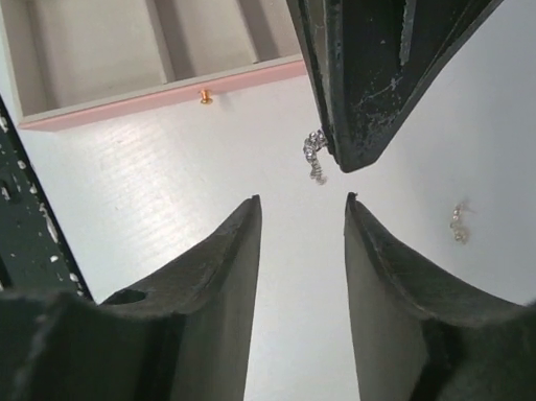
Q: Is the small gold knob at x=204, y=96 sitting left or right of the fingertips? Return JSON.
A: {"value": "left"}
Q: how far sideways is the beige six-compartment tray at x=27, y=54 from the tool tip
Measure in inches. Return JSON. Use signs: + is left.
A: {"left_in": 6.8}
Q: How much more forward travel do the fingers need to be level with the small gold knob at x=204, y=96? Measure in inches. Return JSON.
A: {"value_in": 4.6}
